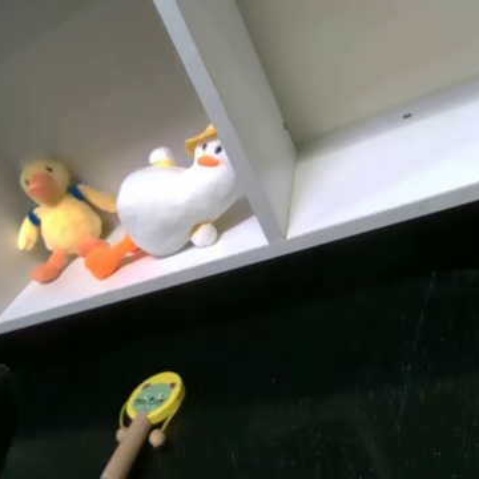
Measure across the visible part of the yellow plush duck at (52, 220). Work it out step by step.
Real size ≈ 8.3 cm
Opposite edges: (24, 219), (99, 223)
Size in pixels = sqrt((99 - 24)^2 + (223 - 219)^2) = 75 px
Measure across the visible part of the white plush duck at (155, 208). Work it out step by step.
Real size ≈ 7.4 cm
Opposite edges: (138, 170), (175, 251)
Size in pixels = sqrt((175 - 138)^2 + (251 - 170)^2) = 89 px
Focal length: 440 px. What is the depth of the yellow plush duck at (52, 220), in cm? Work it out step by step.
Depth = focal length * real size / size in pixels = 440 * 8.3 / 75 = 48.7 cm
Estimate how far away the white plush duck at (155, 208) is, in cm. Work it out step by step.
Depth = focal length * real size / size in pixels = 440 * 7.4 / 89 = 36.6 cm
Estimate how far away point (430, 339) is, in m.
0.294
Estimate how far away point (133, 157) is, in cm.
47.6
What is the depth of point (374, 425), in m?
0.262
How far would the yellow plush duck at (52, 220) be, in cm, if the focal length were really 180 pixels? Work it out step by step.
Depth = focal length * real size / size in pixels = 180 * 8.3 / 75 = 19.9 cm
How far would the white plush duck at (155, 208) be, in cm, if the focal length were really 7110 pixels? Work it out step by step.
Depth = focal length * real size / size in pixels = 7110 * 7.4 / 89 = 591.2 cm
